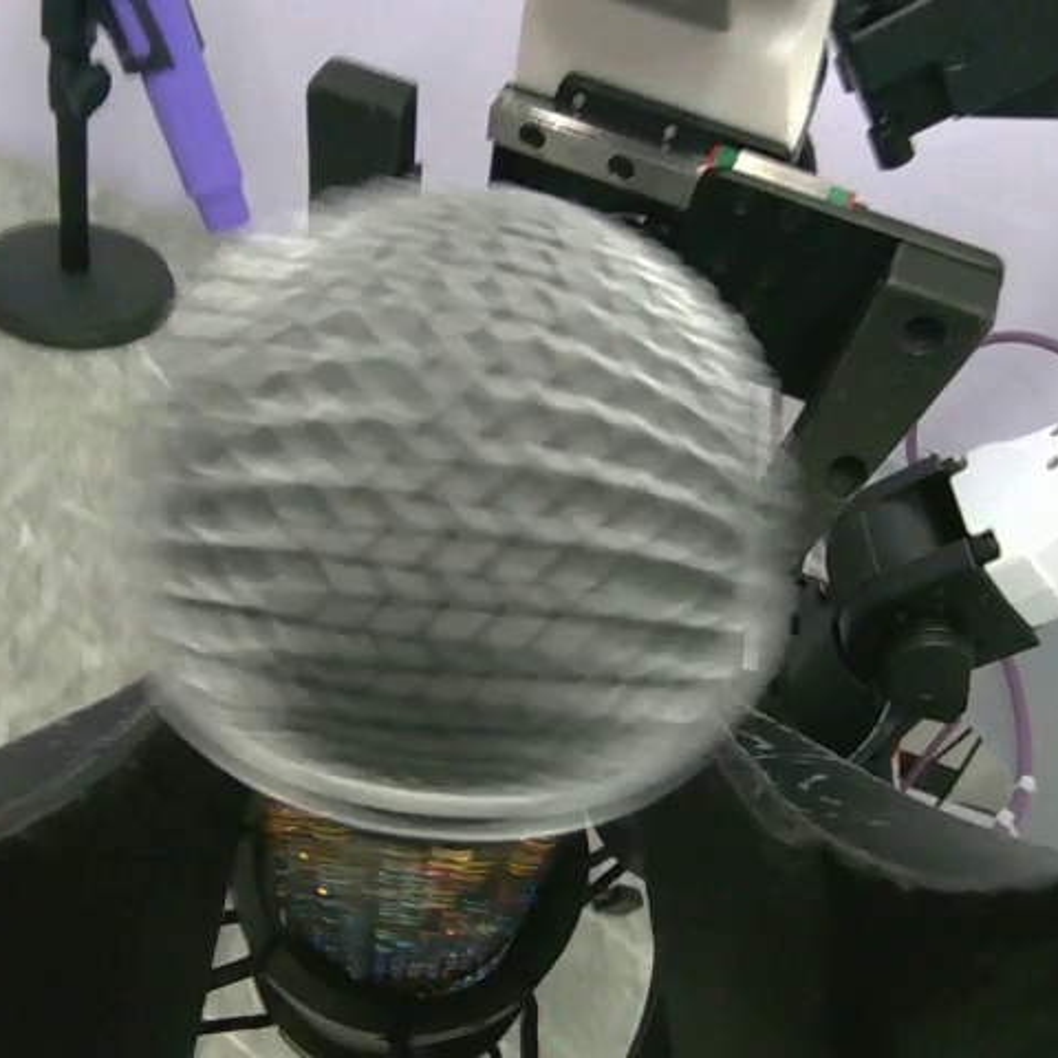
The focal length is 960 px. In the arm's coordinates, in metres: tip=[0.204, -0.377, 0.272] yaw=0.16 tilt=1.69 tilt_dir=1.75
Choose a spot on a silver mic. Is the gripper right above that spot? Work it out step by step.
Silver mic: pixel (461, 563)
Going straight down, the gripper lands: below the picture
Gap right in the picture ~ -0.010 m
Gap up in the picture ~ -0.043 m (measured in the arm's xy plane; from this camera angle, the point appears above the landing spot)
Picture right, in the arm's axes = (cos(yaw), sin(yaw)) = (cos(0.16), sin(0.16)) = (0.987, 0.159)
Picture up, in the arm's axes = (-sin(yaw), cos(yaw)) = (-0.159, 0.987)
Move = gap right * picture right + gap up * picture up = -0.010 * (0.987, 0.159) + (-0.043) * (-0.159, 0.987) = (-0.003, -0.044) m
New position = tip + move = (0.204, -0.377) + (-0.003, -0.044) = (0.201, -0.421) m
Distance to move = sqrt((-0.003)**2 + (-0.044)**2) = 0.044 m
Lined up (within 0.02 m)? 0.044 >= 0.02, so no
